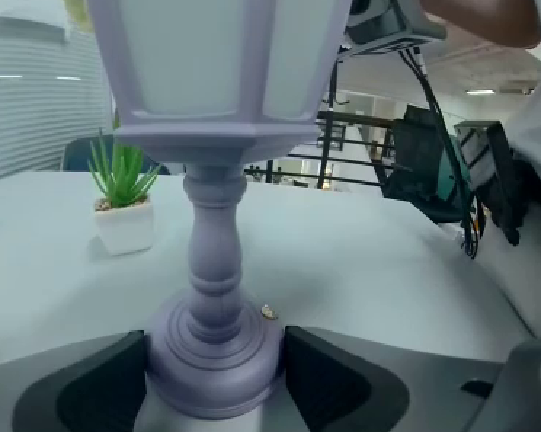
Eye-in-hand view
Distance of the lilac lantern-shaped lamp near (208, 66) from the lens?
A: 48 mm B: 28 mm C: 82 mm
B
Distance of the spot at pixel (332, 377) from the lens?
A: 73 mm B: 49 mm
B
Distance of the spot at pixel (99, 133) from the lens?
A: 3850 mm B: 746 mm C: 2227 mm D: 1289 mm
B
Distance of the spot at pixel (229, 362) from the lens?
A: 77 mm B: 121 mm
A
